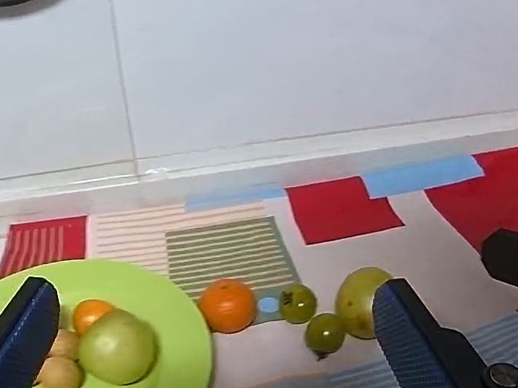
Split the photo with one vertical cut so the green fruit at (117, 350) and the orange at (227, 304) land in different parts: is the green fruit at (117, 350) in the right or left part?
a. right
b. left

b

Starting above the orange at (227, 304), does the gripper need to move left in the image to reach the green fruit at (117, 350)?
a. yes
b. no

a

